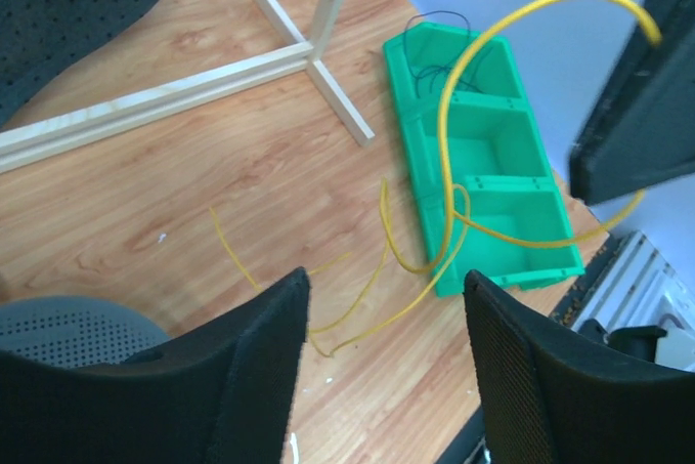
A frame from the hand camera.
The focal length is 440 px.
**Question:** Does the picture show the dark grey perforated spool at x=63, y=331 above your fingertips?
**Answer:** No.

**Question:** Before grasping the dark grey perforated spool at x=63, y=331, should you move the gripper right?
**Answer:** No

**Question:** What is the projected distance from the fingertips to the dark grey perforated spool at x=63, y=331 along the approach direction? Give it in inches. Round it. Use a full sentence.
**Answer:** The approach-axis offset between the TCP and the dark grey perforated spool at x=63, y=331 is 2 inches.

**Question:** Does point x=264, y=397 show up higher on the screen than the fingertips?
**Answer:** No.

